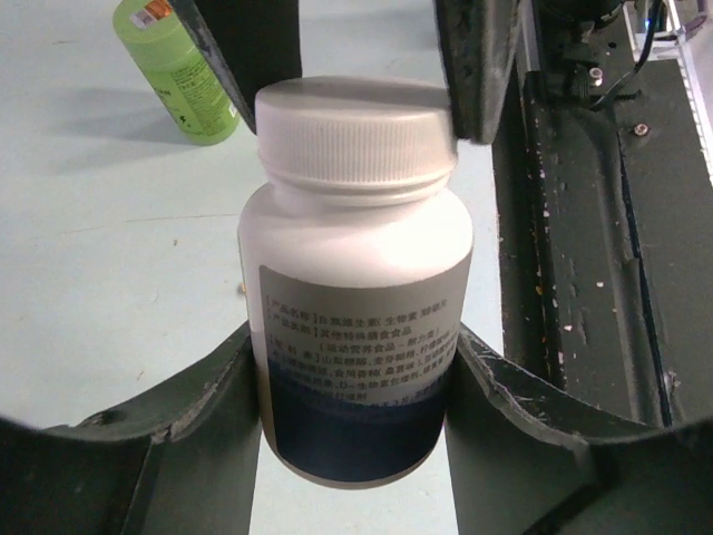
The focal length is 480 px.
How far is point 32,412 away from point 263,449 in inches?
6.37

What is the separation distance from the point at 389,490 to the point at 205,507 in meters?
0.23

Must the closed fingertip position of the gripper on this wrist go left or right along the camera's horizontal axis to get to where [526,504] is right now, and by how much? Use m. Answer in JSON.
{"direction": "right", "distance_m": 0.025}

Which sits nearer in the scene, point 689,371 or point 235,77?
point 235,77

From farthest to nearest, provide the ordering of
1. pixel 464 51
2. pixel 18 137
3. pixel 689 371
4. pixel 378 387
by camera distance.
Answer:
1. pixel 18 137
2. pixel 689 371
3. pixel 378 387
4. pixel 464 51

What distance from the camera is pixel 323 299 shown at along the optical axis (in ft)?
0.28

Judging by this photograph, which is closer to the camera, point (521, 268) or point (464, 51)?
point (464, 51)

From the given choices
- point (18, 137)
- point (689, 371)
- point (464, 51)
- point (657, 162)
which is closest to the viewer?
point (464, 51)

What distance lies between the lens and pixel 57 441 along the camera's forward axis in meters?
0.04

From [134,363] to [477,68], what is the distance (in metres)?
0.32

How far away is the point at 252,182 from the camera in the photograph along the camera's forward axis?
376 mm

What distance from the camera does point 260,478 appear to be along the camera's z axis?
0.29m

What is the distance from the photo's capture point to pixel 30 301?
355 mm

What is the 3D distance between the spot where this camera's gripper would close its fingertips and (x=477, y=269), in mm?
203

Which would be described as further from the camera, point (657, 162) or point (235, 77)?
point (657, 162)

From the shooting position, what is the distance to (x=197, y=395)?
0.284 ft

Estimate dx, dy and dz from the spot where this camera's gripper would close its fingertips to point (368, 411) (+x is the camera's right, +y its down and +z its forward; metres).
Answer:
(0.002, 0.011, -0.050)

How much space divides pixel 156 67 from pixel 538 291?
0.975 ft

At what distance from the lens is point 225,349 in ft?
0.38

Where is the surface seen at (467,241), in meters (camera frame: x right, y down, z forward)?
(0.022, -0.005, 0.093)

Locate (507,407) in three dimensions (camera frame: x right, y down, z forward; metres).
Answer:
(0.026, 0.024, 0.083)

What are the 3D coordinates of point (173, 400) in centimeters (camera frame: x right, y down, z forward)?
(-3.2, 2.3, 8.4)

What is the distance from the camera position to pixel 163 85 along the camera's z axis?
33.1 centimetres

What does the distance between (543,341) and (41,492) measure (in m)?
0.31

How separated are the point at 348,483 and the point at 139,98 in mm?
408

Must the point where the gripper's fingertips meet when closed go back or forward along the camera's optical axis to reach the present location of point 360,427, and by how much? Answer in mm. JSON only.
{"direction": "back", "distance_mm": 47}

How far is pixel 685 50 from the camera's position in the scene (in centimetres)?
38.2
